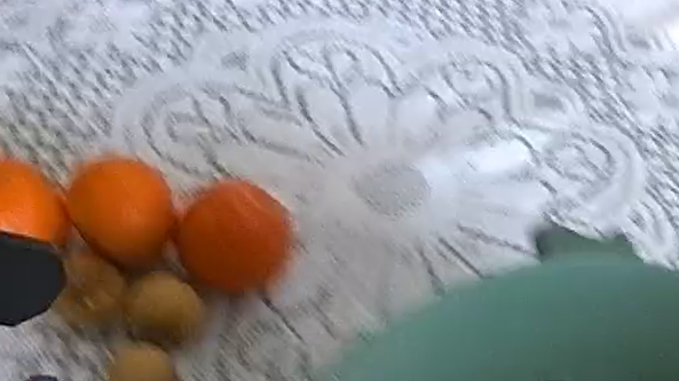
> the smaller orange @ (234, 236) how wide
~0.041 m
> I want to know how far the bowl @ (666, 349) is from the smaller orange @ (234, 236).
~0.153 m
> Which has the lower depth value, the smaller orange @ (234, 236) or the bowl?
the bowl
